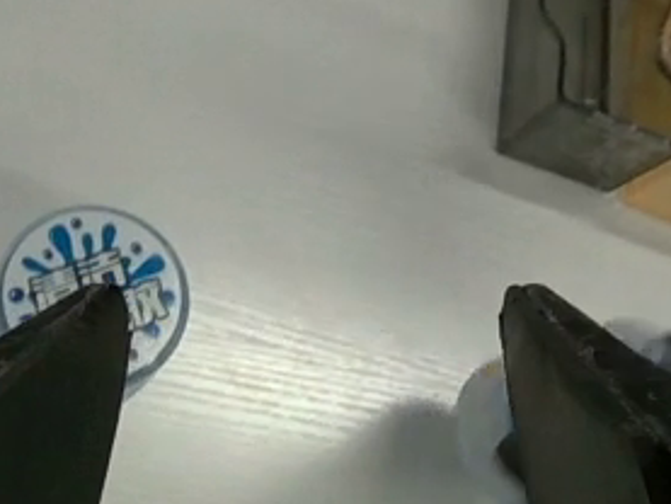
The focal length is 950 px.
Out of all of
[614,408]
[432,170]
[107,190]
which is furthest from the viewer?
[432,170]

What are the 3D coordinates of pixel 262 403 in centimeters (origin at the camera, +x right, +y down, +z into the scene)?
(-3.0, 6.2, 39.4)

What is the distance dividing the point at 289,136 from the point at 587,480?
352mm

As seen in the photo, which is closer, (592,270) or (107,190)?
(107,190)

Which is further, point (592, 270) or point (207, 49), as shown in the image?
point (592, 270)

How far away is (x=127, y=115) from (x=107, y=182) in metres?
0.034

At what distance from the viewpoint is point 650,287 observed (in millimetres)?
497

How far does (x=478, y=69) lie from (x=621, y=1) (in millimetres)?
124

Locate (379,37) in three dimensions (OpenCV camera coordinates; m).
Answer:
(0.022, -0.110, 0.482)

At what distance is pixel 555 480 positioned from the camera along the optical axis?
11.8 cm

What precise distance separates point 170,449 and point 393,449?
0.316 ft

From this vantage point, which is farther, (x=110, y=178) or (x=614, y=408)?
(x=110, y=178)

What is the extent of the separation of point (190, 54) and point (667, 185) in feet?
0.821

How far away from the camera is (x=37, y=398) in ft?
0.365

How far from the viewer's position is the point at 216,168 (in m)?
0.421

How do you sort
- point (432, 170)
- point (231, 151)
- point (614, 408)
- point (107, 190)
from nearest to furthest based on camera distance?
1. point (614, 408)
2. point (107, 190)
3. point (231, 151)
4. point (432, 170)

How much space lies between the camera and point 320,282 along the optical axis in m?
0.423

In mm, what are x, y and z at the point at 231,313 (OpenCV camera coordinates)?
(-44, 25, 402)

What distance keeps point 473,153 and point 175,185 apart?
158mm

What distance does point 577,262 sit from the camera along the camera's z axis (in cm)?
48.3

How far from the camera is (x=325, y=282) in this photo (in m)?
0.424

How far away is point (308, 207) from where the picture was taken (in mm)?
433

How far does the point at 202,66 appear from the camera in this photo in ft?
1.430
